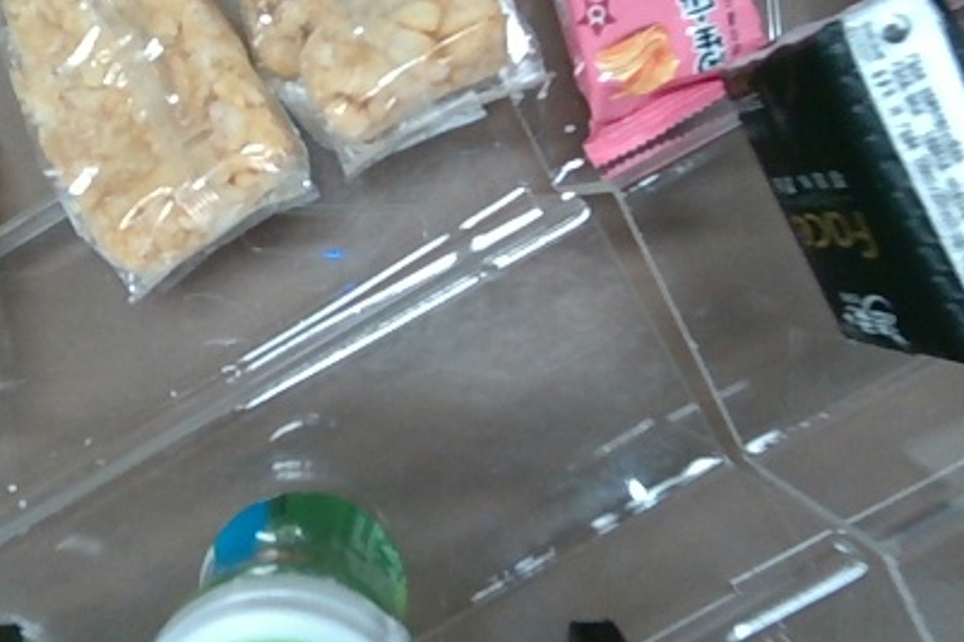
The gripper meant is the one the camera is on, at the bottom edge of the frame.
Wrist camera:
Camera frame vertical offset sign from the gripper axis for the black Face packet - up
the black Face packet forward offset from the gripper tips along the approach axis - 3.2 centimeters
sideways offset of the black Face packet from fingertips - right by 10.6 centimeters
